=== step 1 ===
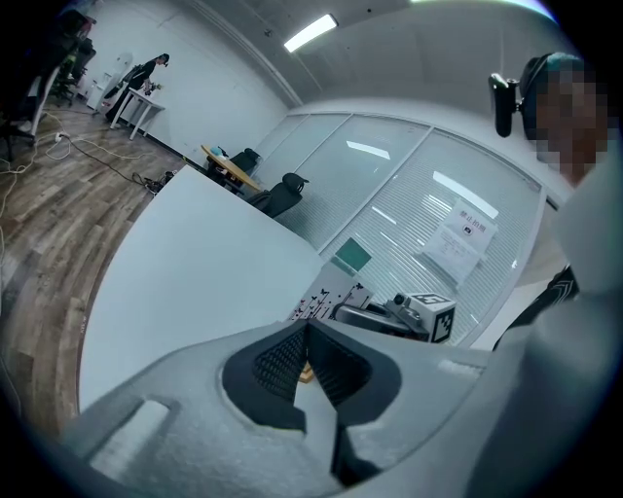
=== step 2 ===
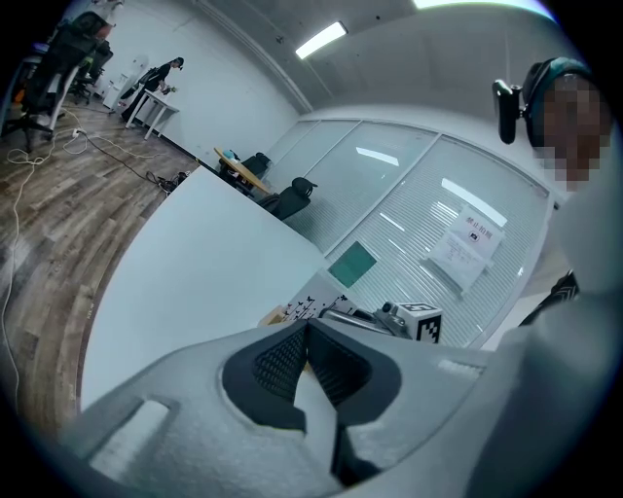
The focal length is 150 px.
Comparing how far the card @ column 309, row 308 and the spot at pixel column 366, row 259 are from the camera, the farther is the spot at pixel column 366, row 259.
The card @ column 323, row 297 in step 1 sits 0.179 m from the camera.
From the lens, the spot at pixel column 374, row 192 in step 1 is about 1.121 m away.
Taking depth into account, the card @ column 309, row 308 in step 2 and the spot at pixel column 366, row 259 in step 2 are 0.704 m apart.
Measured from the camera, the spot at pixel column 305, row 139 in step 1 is 2.005 m away.
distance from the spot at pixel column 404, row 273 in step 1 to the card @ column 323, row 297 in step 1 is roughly 0.889 m
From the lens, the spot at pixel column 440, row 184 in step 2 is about 0.869 m away.
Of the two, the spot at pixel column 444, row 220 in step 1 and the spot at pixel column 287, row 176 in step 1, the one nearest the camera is the spot at pixel column 444, row 220 in step 1.
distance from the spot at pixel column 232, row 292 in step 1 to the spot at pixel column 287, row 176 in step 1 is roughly 1.381 m
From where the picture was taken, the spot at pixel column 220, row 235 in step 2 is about 0.343 m away.
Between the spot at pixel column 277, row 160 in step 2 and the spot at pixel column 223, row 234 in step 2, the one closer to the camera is the spot at pixel column 223, row 234 in step 2.
